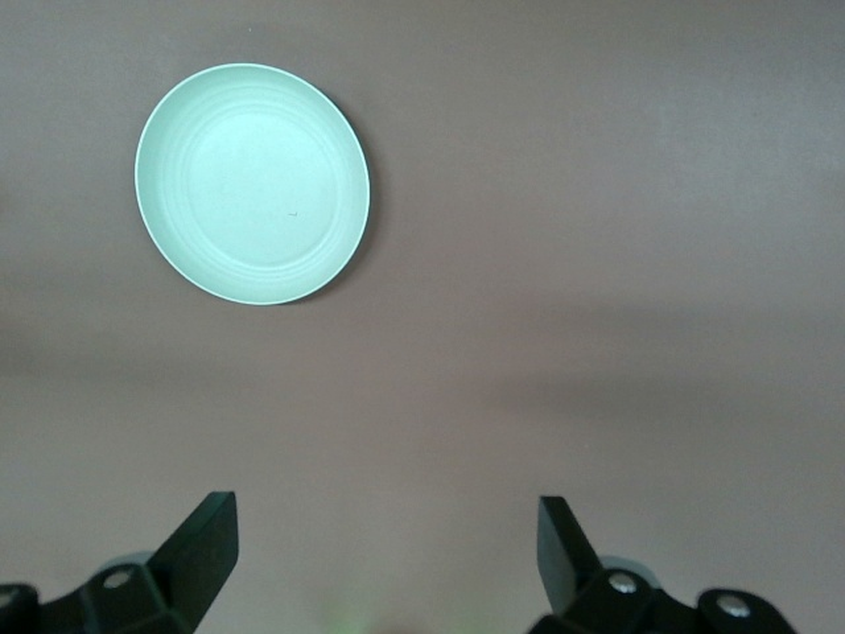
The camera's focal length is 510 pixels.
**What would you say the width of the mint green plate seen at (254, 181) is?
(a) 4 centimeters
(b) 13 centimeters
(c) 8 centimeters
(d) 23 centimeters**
d

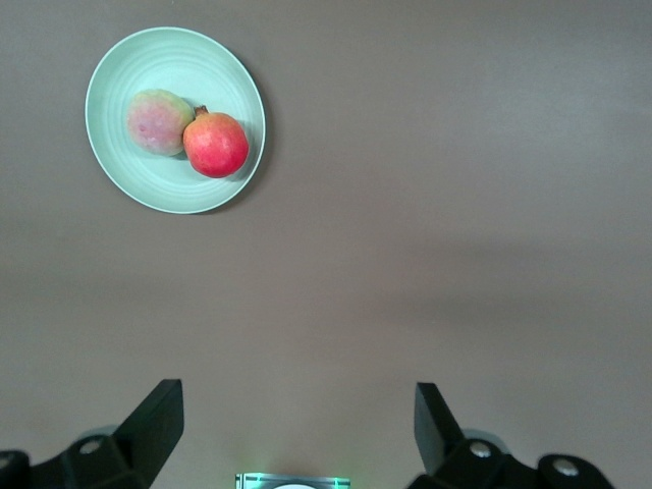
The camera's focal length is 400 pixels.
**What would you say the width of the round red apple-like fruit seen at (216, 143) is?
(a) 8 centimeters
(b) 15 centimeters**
a

